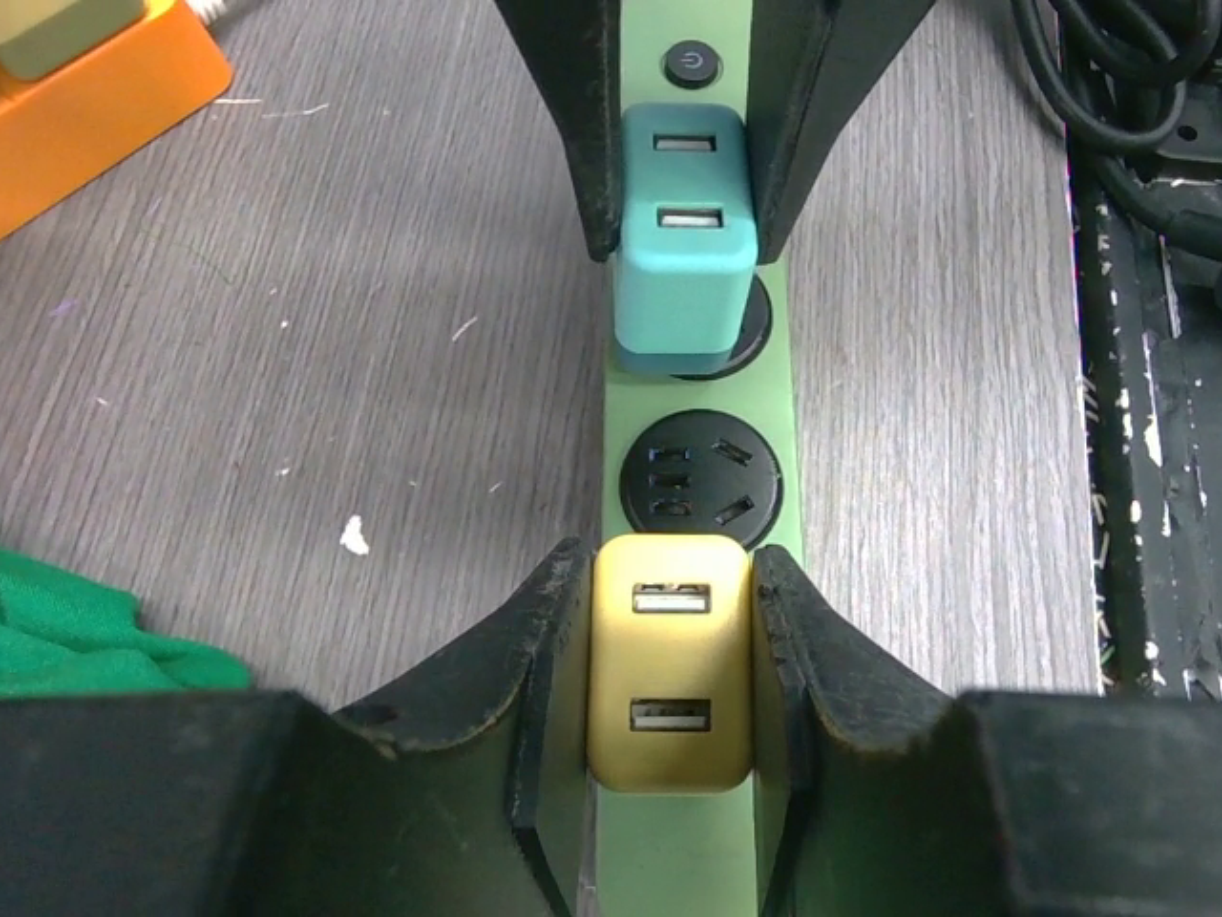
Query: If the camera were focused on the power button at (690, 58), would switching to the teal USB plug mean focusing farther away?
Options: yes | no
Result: no
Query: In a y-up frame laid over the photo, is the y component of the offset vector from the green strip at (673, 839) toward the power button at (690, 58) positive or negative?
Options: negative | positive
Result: positive
